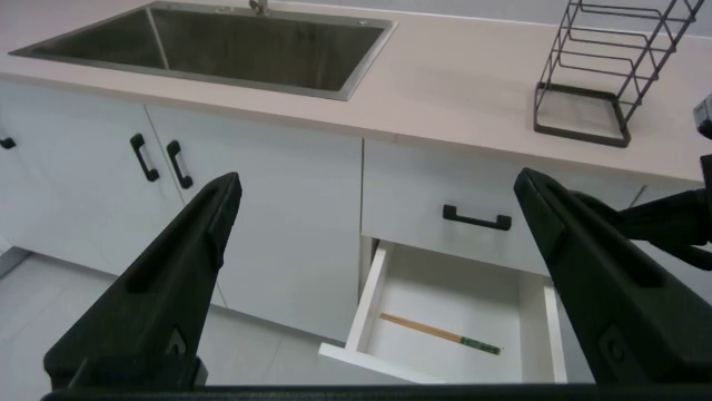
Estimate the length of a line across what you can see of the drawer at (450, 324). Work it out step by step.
True size ≈ 32.4 cm
Endpoints: (360, 305), (561, 349)
Size in the image = √((561 − 360)² + (349 − 305)²) = 206 px
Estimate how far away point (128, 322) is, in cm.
7.1
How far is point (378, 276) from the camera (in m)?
0.67
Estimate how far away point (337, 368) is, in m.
0.54
